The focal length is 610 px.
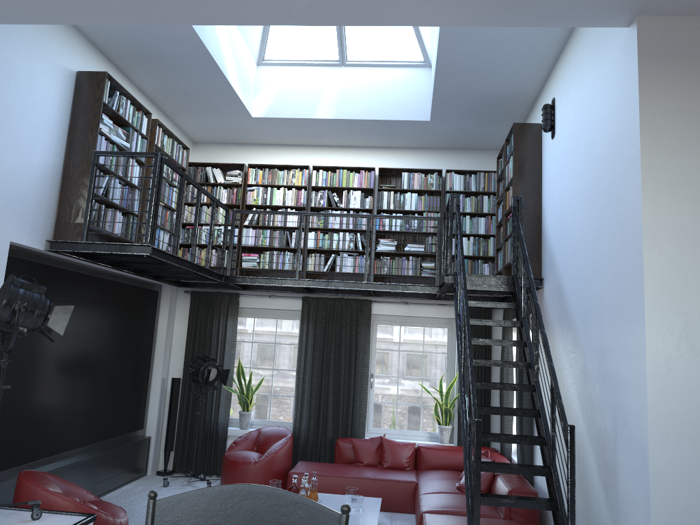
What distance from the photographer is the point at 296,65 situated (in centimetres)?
770

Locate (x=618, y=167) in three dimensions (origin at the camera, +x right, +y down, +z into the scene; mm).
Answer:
(1724, -456, 3883)

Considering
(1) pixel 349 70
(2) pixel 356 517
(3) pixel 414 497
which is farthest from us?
(1) pixel 349 70

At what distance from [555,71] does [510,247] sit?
1782mm

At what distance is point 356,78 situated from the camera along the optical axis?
7600 mm

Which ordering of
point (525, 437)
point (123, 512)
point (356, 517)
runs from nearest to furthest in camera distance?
point (525, 437), point (123, 512), point (356, 517)

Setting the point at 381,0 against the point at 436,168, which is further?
the point at 436,168

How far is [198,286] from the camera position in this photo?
8320 millimetres

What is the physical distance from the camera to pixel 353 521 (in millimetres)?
5341

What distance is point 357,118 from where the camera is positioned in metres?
7.50

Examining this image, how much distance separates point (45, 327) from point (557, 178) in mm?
4382

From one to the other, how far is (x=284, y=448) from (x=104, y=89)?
4.42 meters

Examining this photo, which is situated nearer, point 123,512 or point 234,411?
point 123,512

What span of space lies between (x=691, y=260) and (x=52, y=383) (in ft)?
17.7

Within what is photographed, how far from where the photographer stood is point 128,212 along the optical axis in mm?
6325

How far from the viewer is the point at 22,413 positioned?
5263mm

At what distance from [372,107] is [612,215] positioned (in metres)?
4.09

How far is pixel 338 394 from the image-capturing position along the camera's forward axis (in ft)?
25.7

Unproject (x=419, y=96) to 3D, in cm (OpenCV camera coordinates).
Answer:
(86, -176, 748)

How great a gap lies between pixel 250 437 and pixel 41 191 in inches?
157

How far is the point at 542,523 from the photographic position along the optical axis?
557cm

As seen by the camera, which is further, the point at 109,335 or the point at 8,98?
the point at 109,335

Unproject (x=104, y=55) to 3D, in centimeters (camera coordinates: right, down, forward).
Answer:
(-250, -186, 616)
